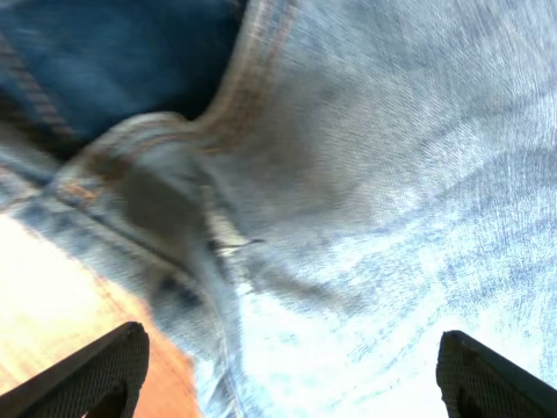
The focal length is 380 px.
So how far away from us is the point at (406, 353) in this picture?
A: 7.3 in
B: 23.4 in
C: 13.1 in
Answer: A
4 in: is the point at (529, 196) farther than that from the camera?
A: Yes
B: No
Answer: A
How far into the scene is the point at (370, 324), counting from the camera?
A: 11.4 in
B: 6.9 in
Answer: B
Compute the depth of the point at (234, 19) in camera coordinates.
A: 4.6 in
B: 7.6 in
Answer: A
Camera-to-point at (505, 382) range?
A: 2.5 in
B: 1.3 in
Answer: A
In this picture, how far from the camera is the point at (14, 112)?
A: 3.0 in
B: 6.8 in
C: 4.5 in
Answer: C
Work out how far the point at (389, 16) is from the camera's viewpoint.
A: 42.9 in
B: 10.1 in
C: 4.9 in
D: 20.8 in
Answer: C
